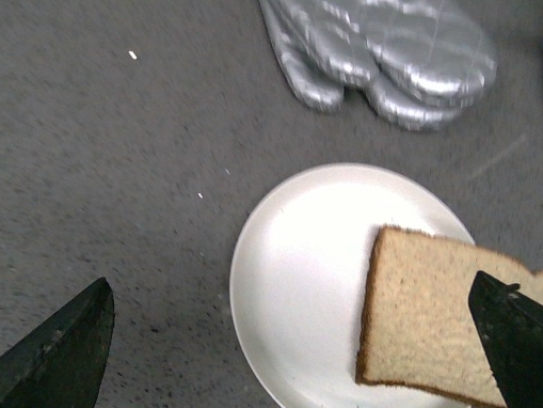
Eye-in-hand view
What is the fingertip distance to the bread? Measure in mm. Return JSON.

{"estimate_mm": 213}

